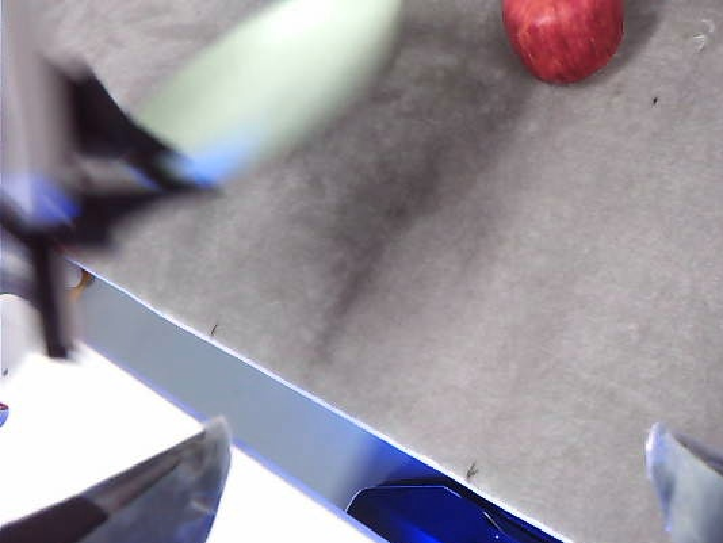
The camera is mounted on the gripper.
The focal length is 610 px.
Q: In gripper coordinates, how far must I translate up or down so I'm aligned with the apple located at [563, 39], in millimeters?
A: It's 97 mm up in the gripper's frame.
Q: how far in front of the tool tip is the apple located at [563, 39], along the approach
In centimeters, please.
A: Roughly 27.4 cm.
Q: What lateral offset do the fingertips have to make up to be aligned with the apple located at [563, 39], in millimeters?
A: Just about 70 mm to the right.
